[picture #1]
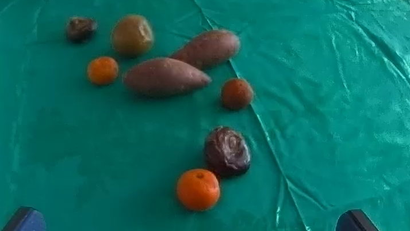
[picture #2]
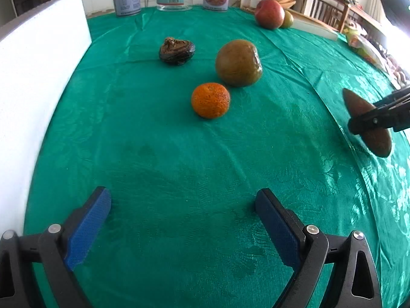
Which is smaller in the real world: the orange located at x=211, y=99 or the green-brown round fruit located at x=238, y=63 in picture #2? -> orange
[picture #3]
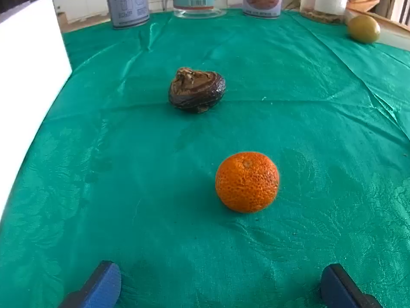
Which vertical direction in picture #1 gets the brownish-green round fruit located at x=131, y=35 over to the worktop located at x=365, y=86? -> down
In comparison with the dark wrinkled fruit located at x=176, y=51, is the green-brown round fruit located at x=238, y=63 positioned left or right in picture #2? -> right
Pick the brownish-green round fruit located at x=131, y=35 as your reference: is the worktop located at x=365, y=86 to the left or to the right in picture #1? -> right
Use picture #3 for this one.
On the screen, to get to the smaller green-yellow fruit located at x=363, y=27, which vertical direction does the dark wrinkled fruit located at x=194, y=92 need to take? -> up
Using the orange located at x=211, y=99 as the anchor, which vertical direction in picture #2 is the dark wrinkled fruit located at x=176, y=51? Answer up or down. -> up
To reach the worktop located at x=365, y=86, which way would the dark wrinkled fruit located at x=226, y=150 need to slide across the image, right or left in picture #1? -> right
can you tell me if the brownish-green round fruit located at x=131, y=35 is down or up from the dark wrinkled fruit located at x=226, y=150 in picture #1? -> up
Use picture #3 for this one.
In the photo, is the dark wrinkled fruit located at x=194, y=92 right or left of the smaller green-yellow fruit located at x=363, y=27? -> left
